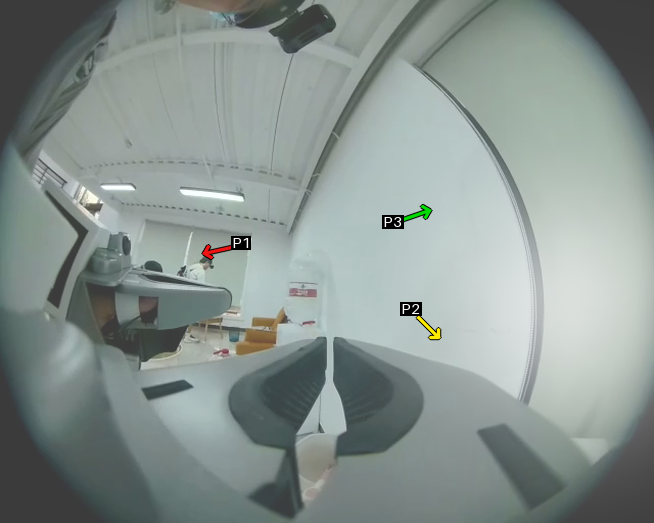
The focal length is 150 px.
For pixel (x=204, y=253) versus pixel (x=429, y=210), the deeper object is pixel (x=204, y=253).
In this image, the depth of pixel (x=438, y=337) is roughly 12.3in.
